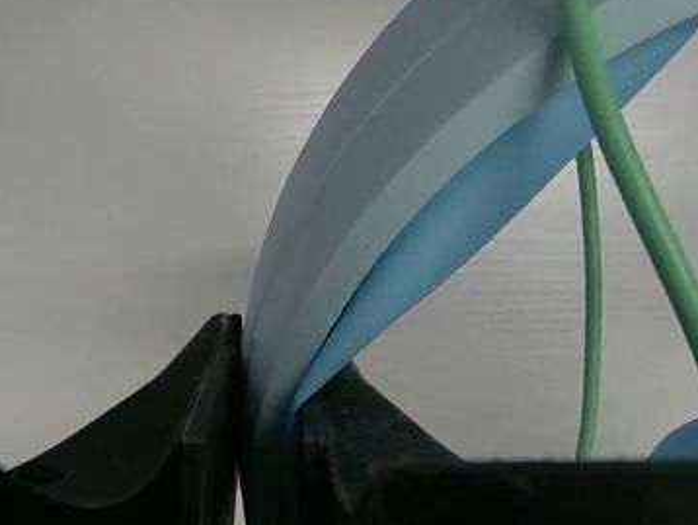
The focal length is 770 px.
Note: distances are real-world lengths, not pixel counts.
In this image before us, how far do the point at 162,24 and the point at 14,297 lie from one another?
0.149m

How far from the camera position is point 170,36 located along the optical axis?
0.365 metres

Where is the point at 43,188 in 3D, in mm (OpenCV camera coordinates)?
(-146, -35, 354)

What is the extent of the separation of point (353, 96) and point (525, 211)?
0.973 ft

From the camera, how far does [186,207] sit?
36.5cm

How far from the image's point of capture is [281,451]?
0.110 meters

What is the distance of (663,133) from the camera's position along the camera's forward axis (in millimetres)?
405

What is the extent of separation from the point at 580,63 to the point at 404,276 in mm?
37

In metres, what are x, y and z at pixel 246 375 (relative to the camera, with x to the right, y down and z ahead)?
(-0.016, 0.017, 0.116)

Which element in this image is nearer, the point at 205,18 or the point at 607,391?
the point at 205,18

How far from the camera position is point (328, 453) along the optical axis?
0.269 ft

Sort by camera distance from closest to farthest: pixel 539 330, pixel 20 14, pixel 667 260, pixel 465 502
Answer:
1. pixel 465 502
2. pixel 667 260
3. pixel 20 14
4. pixel 539 330

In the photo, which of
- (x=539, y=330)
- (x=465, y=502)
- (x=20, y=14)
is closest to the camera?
(x=465, y=502)

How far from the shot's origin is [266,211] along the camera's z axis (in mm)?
372

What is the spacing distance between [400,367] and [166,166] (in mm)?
151

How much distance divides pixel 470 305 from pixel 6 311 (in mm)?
226

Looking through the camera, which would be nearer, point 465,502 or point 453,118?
point 465,502

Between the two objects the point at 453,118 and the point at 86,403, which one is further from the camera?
the point at 86,403

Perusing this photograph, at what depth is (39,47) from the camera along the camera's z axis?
35.4 cm

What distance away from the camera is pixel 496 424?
1.277 feet

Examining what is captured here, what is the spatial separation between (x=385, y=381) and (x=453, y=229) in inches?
11.07

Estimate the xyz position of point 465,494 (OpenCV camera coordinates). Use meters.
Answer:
(0.005, 0.010, 0.034)

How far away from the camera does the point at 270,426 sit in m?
0.108
